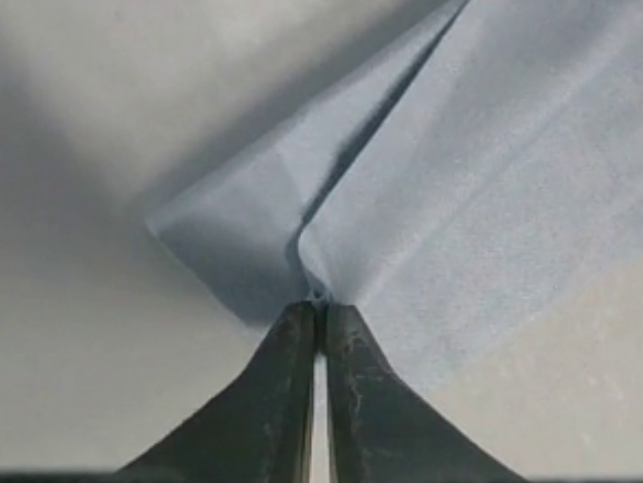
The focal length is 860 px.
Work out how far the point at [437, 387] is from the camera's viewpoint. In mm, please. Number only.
175
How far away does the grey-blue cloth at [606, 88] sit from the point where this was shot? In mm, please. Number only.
155
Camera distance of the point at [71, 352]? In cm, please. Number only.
14.9
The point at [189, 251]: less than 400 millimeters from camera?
Yes
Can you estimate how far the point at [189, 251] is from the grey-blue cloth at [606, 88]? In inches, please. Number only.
3.2
